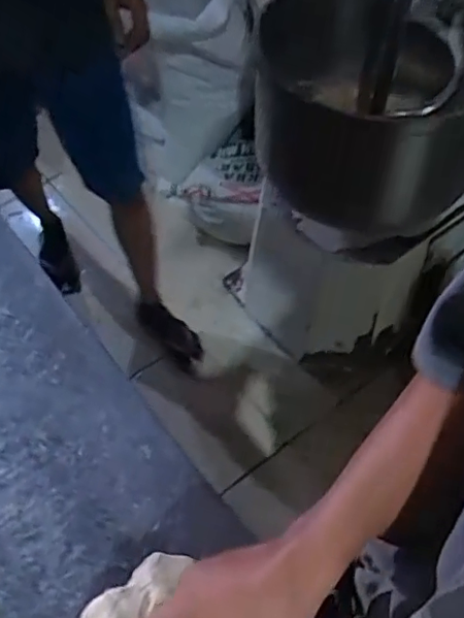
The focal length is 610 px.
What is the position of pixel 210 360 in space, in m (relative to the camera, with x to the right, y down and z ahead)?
(-0.059, 0.144, 1.659)

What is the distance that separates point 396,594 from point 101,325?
139.6 centimetres

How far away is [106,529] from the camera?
56.5cm

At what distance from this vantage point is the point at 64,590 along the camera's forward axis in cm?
53.0

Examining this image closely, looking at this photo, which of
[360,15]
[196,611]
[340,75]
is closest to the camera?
[196,611]

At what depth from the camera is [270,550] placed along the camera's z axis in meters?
0.385

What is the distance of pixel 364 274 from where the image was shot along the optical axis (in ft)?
4.407

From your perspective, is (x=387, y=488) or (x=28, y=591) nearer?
(x=387, y=488)

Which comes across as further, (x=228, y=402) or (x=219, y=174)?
(x=219, y=174)

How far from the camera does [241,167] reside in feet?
5.846

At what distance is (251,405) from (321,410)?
183 mm

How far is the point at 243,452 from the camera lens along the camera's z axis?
153.3cm

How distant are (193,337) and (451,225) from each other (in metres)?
0.700

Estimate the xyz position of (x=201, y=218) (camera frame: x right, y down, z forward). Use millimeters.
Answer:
(-89, -259, 1761)

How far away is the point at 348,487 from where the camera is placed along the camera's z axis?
39.3 centimetres

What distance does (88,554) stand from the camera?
0.550 meters

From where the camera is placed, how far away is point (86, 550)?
55.3 centimetres

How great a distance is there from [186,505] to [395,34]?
3.238ft

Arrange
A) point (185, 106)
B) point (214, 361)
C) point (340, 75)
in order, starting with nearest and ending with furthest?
point (340, 75)
point (214, 361)
point (185, 106)

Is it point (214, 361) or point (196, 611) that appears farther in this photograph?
point (214, 361)

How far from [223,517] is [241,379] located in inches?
37.53

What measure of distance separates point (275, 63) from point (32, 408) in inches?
38.05

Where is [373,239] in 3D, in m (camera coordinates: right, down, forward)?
(0.295, -0.142, 1.290)
